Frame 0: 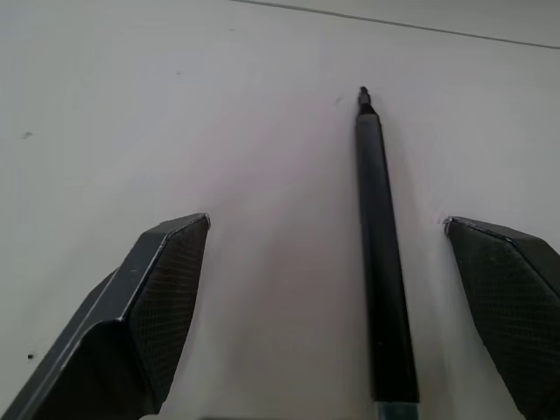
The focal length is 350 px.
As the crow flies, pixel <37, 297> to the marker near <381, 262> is 102 millimeters.
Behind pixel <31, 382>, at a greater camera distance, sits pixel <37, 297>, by 50 millimeters.
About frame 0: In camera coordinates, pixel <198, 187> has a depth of 121 millimeters.
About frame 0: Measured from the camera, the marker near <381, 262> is 99 millimeters away.
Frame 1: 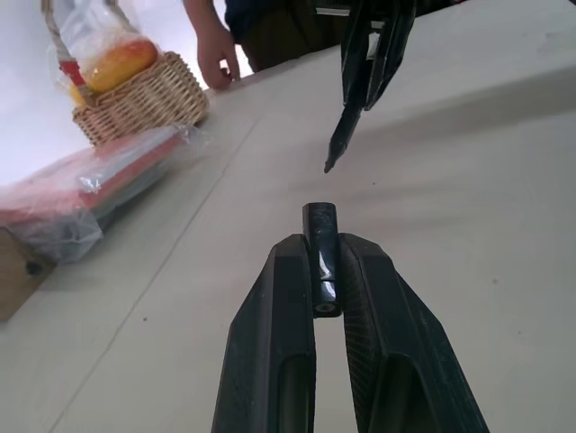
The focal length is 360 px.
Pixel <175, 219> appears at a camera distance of 368 millimeters.
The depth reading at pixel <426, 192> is 247 millimeters.
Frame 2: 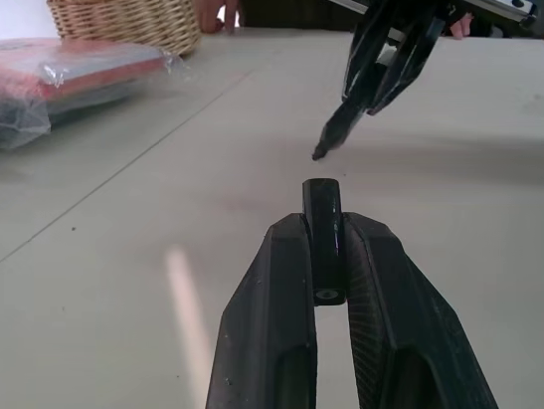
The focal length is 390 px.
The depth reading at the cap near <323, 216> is 94 millimeters.
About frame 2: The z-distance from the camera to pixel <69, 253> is 257 millimeters.
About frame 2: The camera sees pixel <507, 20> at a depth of 197 millimeters.
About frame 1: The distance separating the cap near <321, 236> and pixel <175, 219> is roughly 298 millimeters.
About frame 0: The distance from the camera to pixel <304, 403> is 85 millimeters.
